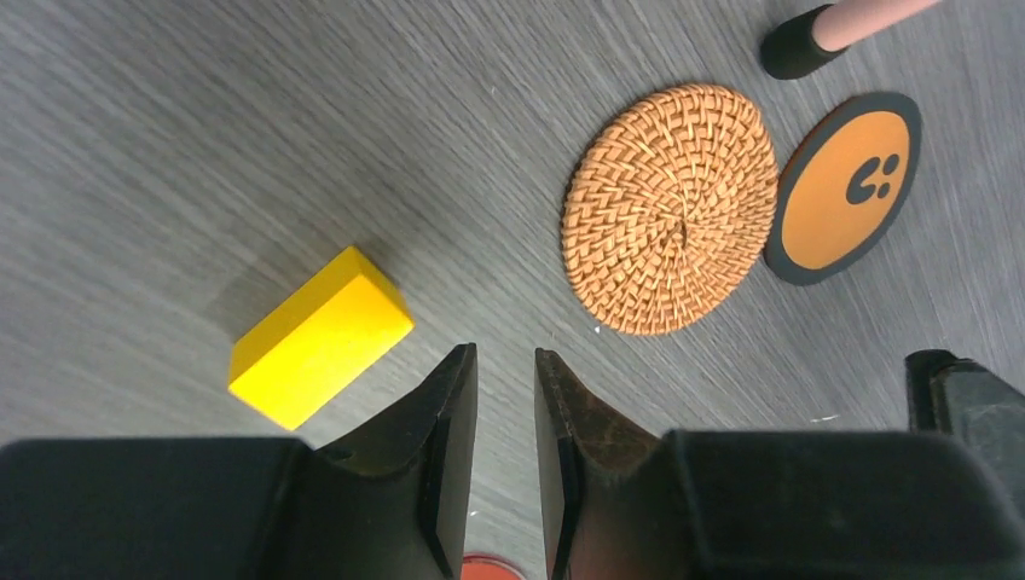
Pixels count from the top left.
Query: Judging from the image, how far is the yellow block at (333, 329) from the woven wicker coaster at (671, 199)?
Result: That's roughly 13.0 cm.
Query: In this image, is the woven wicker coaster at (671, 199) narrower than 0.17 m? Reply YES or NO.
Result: YES.
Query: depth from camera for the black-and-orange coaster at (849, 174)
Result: That's 23.1 cm.
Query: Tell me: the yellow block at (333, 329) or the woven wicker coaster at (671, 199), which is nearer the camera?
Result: The yellow block is closer.
